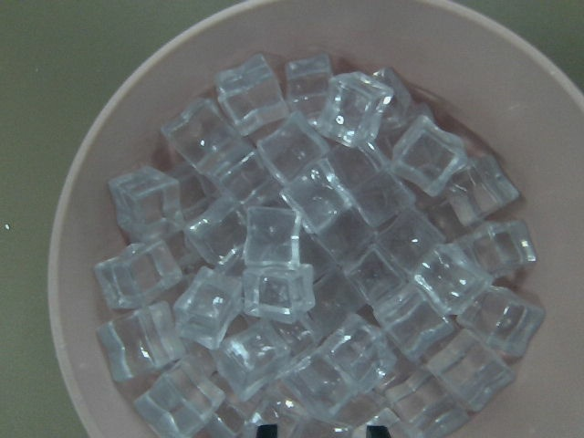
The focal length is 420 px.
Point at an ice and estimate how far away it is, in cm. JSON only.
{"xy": [250, 98], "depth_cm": 17.5}
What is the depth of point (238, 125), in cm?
17.8
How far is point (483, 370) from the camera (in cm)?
17.0
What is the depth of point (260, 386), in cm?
16.9
